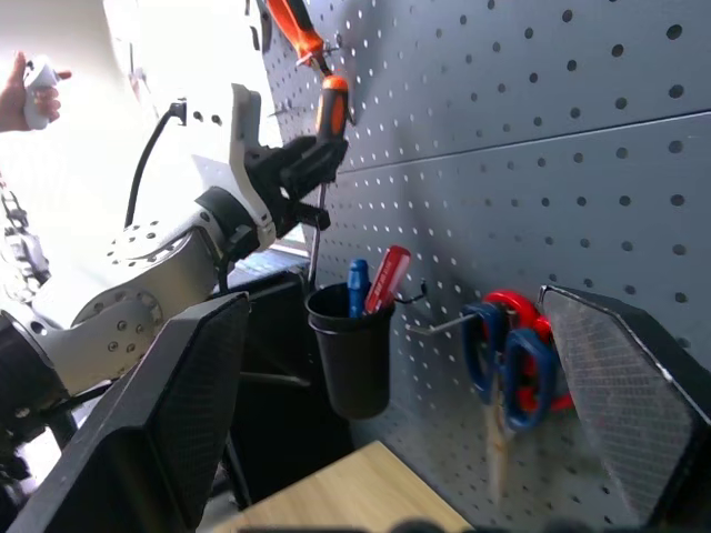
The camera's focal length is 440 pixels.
1. What's the depth to the black cup at <350, 345>? Tell me briefly.
39.5 centimetres, roughly.
2. Find out if the spot at pixel <413, 383> is farther than 100 centimetres from the camera
no
3. Say how far the spot at pixel <293, 100> is from the black cup at <350, 345>. Tell me briefly.
Roughly 33.0 centimetres.
4. From the camera, how far is the spot at pixel <394, 156>? Tell me briefly.
Close to 39.0 centimetres.
5. Estimate the distance between the camera and the spot at pixel <293, 100>. Tell me briefly.
55.4 centimetres or so.
